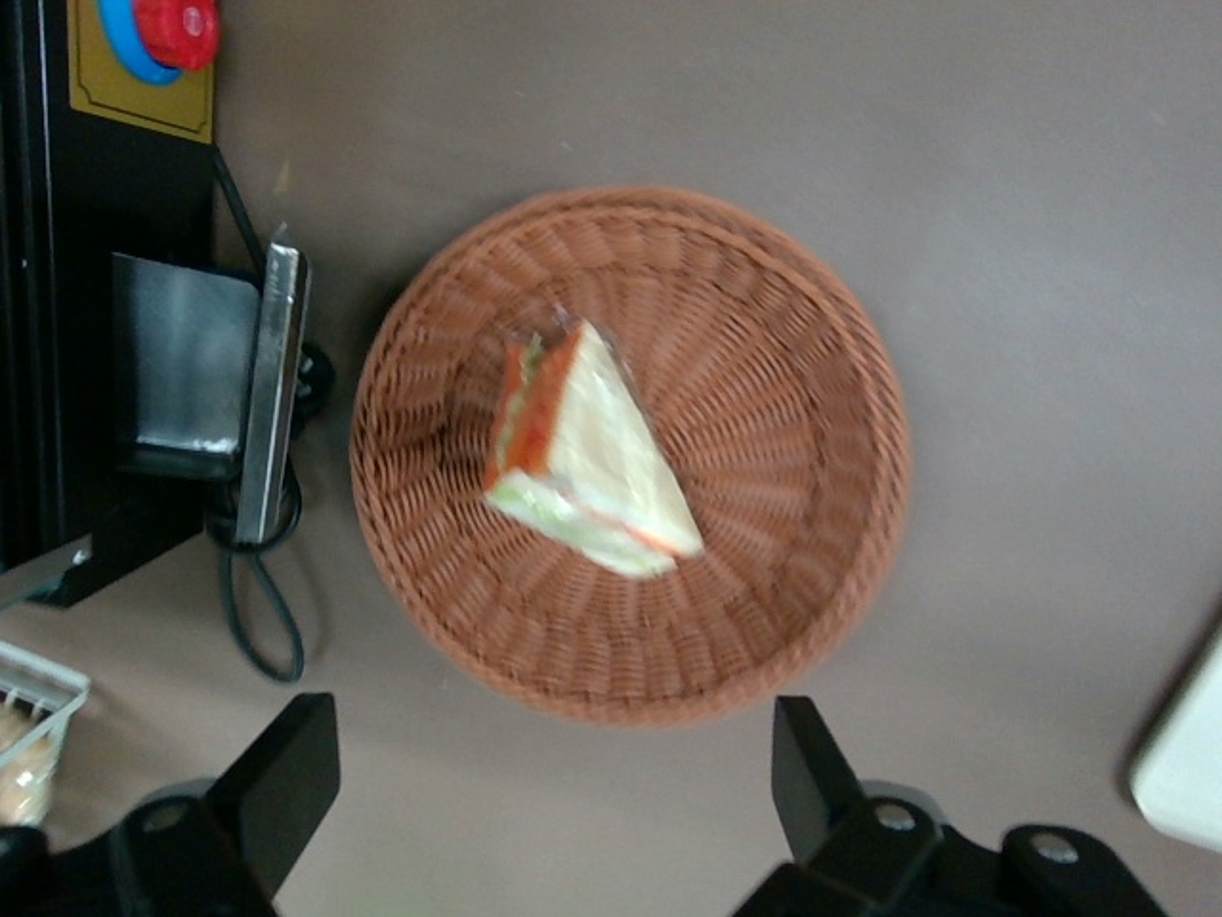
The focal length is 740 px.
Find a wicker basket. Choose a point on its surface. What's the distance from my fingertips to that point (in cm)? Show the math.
Where the fingertips would meet: at (561, 706), depth: about 16.3 cm
Wicker basket: at (793, 459), depth: about 41.7 cm
Forward = object depth - fingertip depth = 41.7 - 16.3 = 25.4 cm
Right of the fingertips: about 11.2 cm
Down from the fingertips: about -5.8 cm
Distance = sqrt(forward^2 + right^2 + down^2) = sqrt(25.4^2 + 11.2^2 + (-5.8)^2) = 28.4 cm
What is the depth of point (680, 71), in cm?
38.1
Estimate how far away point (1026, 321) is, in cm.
40.1
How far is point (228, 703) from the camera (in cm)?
51.1
